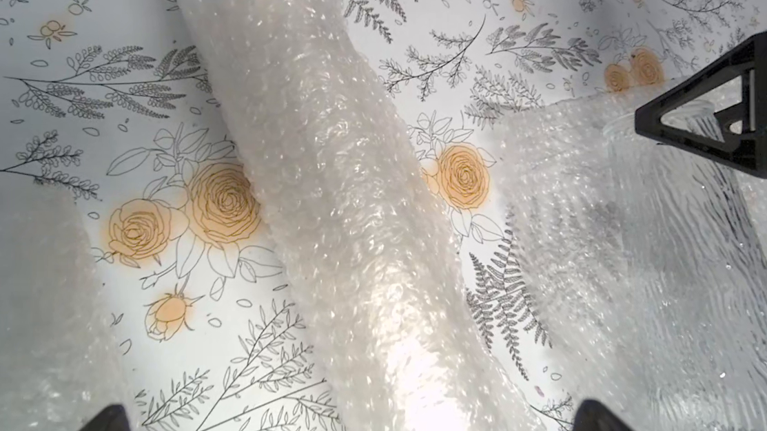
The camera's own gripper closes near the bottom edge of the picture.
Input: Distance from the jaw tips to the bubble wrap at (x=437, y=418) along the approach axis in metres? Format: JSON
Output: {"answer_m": 0.059}
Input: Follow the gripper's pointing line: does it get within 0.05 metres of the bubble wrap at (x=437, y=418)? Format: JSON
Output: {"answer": false}
